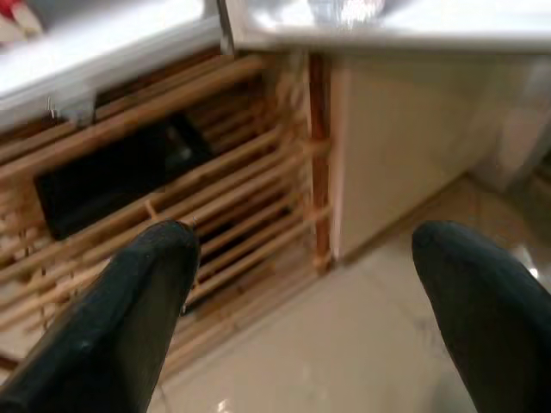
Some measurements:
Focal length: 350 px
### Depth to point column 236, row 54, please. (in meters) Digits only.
0.406

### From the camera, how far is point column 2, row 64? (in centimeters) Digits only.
36.1

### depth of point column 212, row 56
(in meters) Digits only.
0.412

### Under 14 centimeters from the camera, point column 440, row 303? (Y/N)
Y

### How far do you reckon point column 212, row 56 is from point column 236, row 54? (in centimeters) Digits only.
3.0

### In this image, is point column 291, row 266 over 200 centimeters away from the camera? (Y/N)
N

